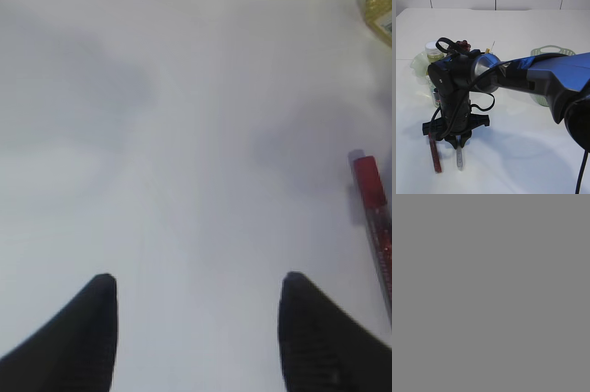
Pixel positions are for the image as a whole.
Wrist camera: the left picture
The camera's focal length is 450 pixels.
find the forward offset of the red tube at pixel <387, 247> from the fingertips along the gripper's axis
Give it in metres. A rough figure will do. approximately 0.15 metres
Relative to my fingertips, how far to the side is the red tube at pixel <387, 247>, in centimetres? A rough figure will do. right by 12 centimetres
